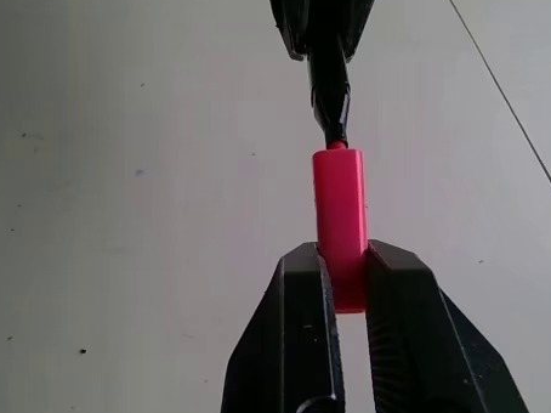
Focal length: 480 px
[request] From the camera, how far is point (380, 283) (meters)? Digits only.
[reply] 0.082
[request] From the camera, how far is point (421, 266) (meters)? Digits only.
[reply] 0.080
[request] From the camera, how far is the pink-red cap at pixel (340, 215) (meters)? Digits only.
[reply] 0.097
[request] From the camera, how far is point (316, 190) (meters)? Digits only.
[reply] 0.099
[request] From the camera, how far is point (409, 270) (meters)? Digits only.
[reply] 0.079
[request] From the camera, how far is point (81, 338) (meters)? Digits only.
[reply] 0.159
